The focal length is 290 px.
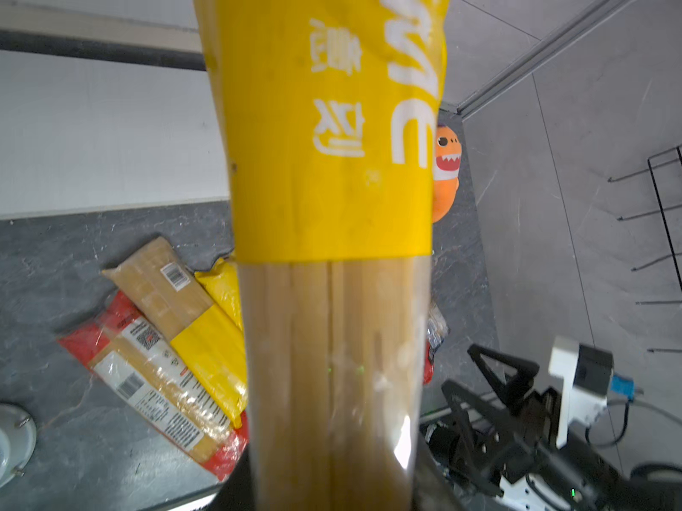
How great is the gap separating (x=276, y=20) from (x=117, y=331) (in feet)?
1.492

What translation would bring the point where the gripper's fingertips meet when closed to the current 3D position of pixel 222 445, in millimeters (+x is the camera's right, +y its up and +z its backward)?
(-166, -204, -318)

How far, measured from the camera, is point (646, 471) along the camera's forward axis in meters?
0.256

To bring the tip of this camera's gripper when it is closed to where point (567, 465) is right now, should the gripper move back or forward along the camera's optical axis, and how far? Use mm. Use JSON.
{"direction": "forward", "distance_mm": 186}

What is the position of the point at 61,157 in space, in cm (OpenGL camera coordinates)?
(-35.3, 11.5, -35.2)

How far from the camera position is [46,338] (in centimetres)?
37.2

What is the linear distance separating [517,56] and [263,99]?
896 millimetres

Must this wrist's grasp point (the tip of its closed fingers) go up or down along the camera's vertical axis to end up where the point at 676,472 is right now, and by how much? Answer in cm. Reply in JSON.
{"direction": "down", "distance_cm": 11.2}

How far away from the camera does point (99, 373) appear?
1.220 feet

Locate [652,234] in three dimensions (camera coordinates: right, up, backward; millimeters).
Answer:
(572, 36, -530)

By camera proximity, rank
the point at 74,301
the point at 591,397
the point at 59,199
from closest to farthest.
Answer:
the point at 591,397, the point at 59,199, the point at 74,301

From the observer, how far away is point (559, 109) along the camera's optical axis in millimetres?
650

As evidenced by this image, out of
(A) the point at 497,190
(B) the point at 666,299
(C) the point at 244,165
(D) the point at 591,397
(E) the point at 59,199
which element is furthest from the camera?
(A) the point at 497,190

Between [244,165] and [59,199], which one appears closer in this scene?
[244,165]

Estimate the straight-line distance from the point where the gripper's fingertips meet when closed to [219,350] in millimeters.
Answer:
385

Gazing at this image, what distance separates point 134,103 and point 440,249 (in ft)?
2.145

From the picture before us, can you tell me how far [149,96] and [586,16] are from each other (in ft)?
2.766

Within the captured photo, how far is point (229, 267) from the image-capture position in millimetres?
462

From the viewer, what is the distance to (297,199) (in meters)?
0.051

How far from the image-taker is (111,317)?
38.0 cm

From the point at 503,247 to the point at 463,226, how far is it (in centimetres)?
13.7

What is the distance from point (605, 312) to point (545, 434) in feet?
1.572

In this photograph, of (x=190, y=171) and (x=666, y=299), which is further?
(x=666, y=299)

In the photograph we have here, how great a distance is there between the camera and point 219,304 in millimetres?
450

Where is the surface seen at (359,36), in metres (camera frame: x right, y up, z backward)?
(0.003, 0.037, -0.050)

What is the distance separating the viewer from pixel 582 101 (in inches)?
24.04

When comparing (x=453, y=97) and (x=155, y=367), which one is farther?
(x=453, y=97)
